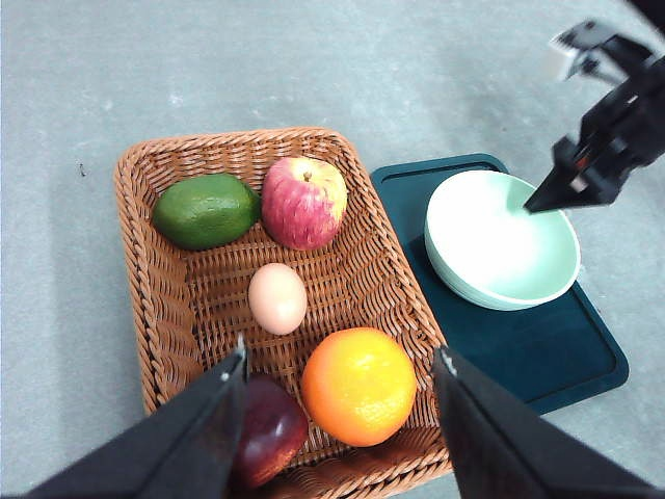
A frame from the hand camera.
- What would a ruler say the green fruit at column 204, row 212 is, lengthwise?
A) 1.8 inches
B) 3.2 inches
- B
